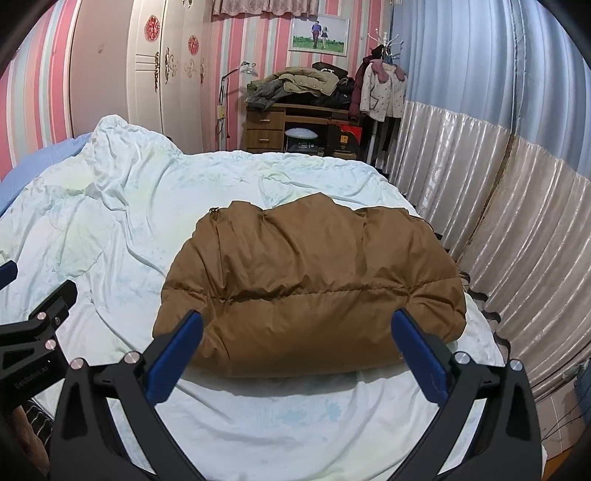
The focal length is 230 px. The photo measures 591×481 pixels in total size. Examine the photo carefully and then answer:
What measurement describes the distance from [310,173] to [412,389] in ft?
2.71

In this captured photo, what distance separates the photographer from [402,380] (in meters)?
0.29

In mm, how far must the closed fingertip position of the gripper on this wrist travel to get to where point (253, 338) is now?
169

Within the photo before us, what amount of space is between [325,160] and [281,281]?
887mm

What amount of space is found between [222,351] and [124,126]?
4.193 feet

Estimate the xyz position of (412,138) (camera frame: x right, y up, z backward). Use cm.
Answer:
(109.4, 99.2, -170.2)

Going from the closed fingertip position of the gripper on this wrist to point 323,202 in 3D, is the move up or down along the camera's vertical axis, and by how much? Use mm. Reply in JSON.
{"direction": "up", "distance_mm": 119}

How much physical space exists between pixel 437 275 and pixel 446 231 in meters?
1.32

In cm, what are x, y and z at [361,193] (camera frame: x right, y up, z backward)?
(24.4, 19.0, -77.4)

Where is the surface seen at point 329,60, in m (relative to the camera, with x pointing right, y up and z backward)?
(0.414, 2.123, -1.910)

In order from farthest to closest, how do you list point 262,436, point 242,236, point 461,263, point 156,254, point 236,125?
point 236,125 → point 461,263 → point 156,254 → point 242,236 → point 262,436

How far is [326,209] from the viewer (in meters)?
0.40

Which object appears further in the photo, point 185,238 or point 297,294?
point 185,238

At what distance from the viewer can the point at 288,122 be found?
2.00 m

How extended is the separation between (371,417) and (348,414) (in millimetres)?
36

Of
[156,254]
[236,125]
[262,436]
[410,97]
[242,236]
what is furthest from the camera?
[236,125]

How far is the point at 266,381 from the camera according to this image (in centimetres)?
30.3

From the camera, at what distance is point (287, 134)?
80.62 inches

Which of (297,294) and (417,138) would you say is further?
(417,138)

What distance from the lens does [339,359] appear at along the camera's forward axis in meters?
0.28

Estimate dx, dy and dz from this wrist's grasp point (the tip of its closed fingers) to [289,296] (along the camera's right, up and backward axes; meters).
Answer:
(-0.006, -0.029, -0.163)

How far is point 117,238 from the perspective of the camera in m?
0.52

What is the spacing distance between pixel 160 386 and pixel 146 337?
37.8 cm

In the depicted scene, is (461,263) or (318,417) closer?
(318,417)

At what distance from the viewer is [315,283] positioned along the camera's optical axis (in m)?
0.29

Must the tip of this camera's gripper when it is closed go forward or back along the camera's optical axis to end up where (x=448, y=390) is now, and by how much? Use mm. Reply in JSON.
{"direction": "back", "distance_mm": 77}

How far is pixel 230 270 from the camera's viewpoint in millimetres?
321
